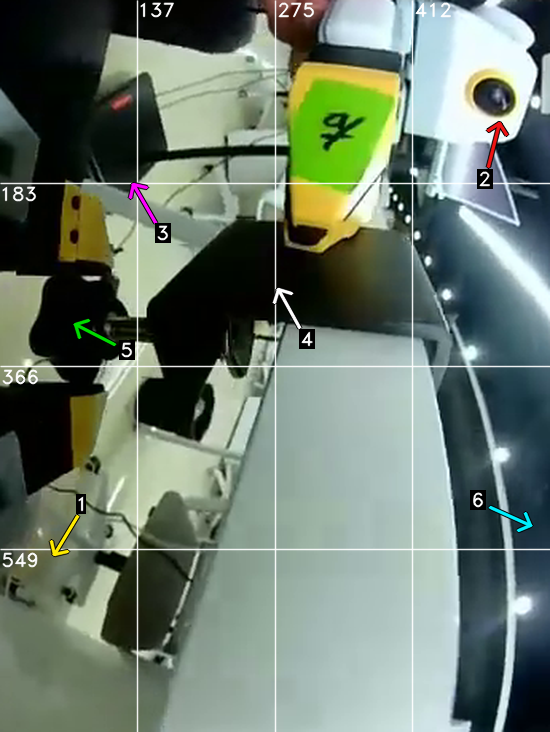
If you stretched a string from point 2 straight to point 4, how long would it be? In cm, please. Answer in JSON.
{"answer_cm": 14.7}
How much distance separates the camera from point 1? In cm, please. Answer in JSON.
{"answer_cm": 81.5}
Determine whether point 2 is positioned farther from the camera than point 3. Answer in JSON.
{"answer": false}
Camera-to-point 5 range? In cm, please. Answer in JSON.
{"answer_cm": 9.3}
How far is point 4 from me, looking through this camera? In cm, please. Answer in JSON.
{"answer_cm": 6.2}
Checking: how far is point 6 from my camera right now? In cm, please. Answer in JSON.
{"answer_cm": 210.6}
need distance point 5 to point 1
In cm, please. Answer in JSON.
{"answer_cm": 117.9}
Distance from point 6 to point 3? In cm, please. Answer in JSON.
{"answer_cm": 361.2}
